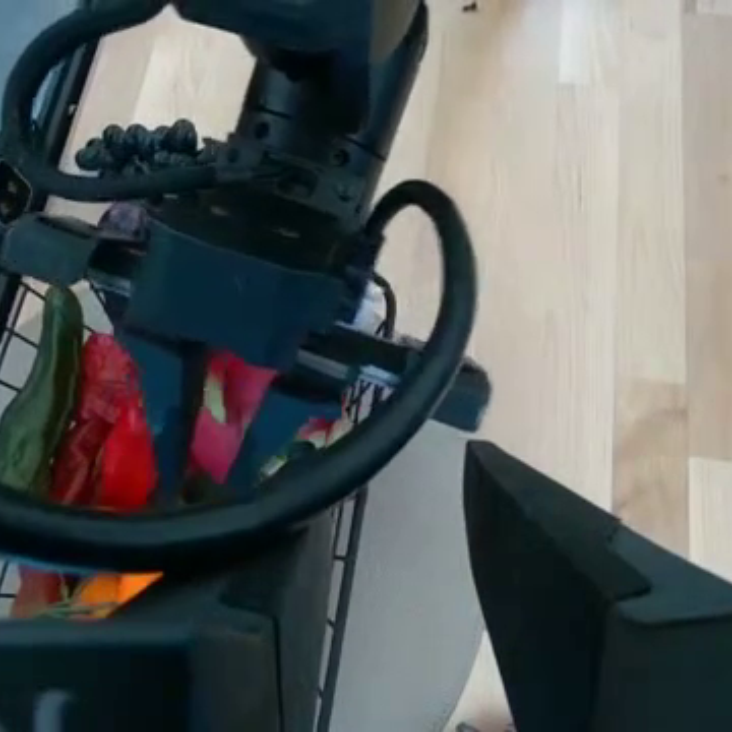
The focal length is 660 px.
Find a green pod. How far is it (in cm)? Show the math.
Pixel: (37, 413)
Edges: (24, 382), (74, 400)
Span in pixels = √((74 − 24)² + (400 − 382)²) = 53 px
Real span ≈ 2.8 cm
Depth = focal length × real span ÷ span in pixels = 660 × 2.8 ÷ 53 = 34.9 cm
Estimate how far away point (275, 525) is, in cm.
7.4
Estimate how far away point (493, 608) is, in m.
0.09
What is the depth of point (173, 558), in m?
0.07
